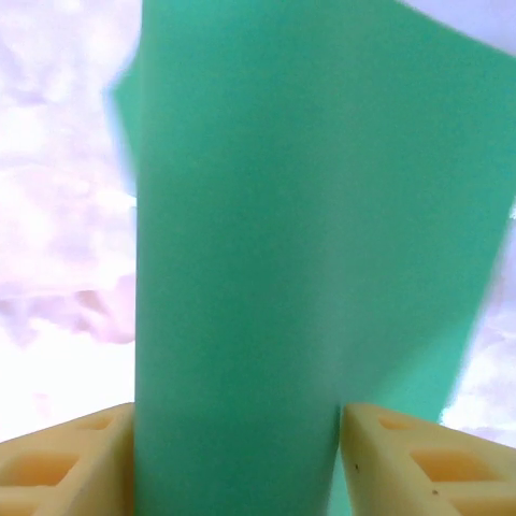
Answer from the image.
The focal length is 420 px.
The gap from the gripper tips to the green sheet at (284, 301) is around 3.7 cm.
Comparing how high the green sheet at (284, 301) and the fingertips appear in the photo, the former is higher.
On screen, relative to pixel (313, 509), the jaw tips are higher.
